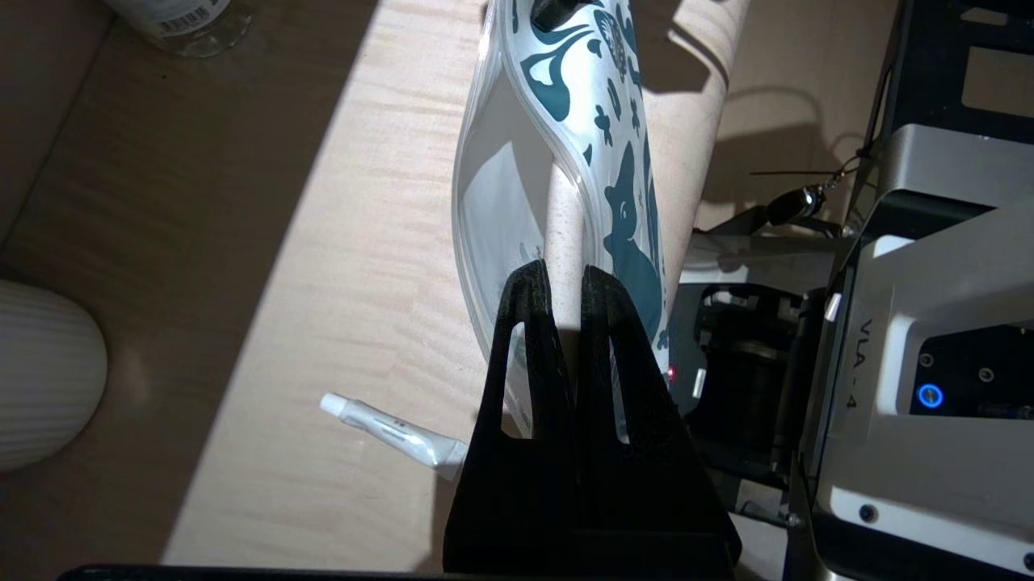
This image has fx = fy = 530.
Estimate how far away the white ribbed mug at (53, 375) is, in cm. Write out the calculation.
True size ≈ 7.7 cm
Opposite edges: (53, 293), (53, 453)
Size in pixels = 453 - 293 = 160 px
Distance from the camera = focal length × true size / size in pixels = 530 × 7.7 / 160 = 25.5 cm
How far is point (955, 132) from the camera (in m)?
0.37
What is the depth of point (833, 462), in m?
0.34
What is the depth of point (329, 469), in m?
0.26
